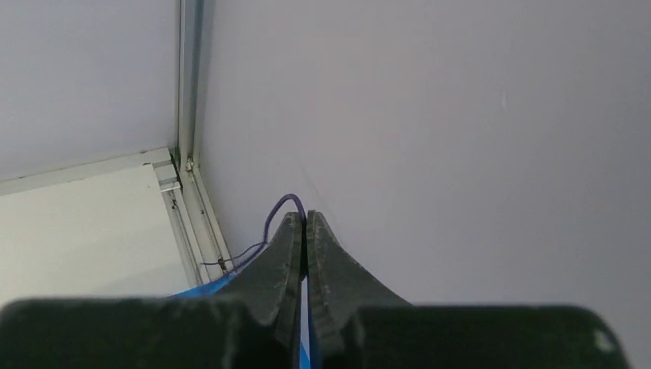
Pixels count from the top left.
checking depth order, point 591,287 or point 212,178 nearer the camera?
point 591,287
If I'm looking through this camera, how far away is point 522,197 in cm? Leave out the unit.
16.6
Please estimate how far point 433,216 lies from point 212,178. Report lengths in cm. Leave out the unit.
42.8
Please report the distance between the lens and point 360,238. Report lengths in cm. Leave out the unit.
27.7
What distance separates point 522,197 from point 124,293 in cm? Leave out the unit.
47.3
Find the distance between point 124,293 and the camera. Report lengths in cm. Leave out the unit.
49.9
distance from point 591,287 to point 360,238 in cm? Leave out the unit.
14.3
